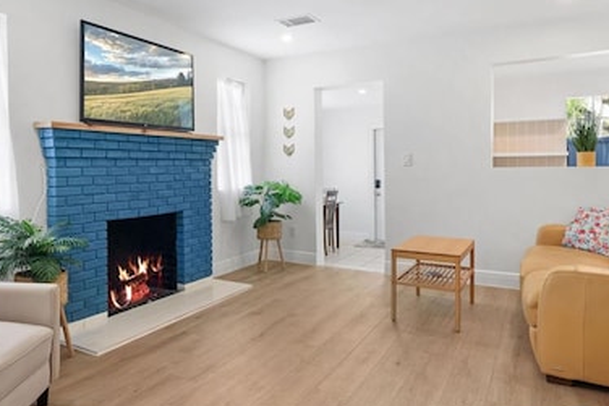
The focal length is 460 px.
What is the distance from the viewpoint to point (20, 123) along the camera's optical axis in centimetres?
295

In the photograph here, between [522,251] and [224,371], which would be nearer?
[224,371]

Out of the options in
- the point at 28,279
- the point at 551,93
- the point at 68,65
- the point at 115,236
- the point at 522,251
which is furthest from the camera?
the point at 551,93

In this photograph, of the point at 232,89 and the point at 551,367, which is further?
the point at 232,89

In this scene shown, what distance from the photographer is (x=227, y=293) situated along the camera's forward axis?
4276 mm

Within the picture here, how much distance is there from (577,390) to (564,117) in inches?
190

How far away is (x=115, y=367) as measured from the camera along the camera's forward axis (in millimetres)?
2712

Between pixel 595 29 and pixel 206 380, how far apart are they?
4467mm

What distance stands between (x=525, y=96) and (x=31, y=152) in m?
6.31

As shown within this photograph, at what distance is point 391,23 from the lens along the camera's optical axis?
4.45 m

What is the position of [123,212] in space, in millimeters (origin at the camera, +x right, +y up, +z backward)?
(-1510, -77, -3676)

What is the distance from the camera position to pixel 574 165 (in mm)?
4654

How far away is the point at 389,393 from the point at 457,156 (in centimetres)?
303

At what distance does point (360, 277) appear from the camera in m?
5.15

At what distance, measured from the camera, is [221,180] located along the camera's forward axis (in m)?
5.08

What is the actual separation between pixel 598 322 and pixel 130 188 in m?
3.28

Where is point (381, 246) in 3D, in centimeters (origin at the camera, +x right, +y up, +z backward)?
(116, -66, -733)

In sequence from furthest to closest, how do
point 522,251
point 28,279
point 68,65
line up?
point 522,251
point 68,65
point 28,279

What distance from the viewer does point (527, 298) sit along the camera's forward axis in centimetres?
297

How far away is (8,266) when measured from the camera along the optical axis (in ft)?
8.48

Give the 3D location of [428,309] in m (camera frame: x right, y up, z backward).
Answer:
(1.02, -0.88, -4.01)

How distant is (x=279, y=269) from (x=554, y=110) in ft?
14.4
